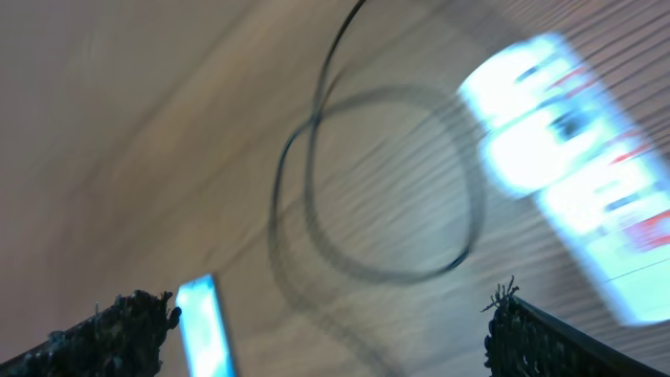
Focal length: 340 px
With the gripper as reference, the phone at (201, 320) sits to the left.
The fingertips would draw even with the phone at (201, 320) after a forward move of 9.9 inches.
